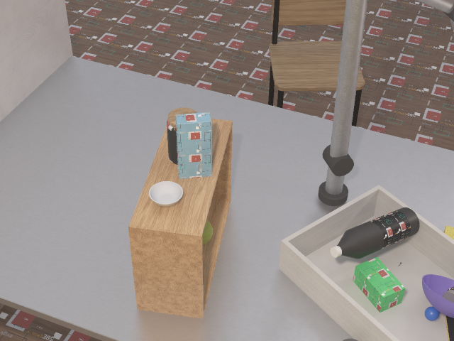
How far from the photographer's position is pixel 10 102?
2.721 m

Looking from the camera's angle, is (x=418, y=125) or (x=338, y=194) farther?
(x=418, y=125)

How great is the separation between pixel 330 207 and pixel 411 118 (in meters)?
1.886

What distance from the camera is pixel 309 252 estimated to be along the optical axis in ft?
7.232

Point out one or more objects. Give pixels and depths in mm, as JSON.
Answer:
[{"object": "bottle", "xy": [377, 234], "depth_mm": 2069}]

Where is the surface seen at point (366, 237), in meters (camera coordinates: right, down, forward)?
(0.391, 0.188, 2.044)

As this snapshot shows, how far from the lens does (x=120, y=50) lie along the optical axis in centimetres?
458.4

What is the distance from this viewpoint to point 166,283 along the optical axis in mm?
1952

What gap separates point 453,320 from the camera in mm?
2017

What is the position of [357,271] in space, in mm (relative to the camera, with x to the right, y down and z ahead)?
(373, 290, 2092)

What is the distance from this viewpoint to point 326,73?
3.580 m

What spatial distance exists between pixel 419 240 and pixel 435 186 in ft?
1.049

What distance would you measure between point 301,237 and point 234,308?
28.3 cm

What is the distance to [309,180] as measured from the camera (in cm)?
246.9

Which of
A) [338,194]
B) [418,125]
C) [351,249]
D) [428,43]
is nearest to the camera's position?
[351,249]

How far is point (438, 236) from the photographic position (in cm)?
212.5

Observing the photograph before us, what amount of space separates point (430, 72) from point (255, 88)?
42.91 inches

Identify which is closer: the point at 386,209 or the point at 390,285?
the point at 390,285
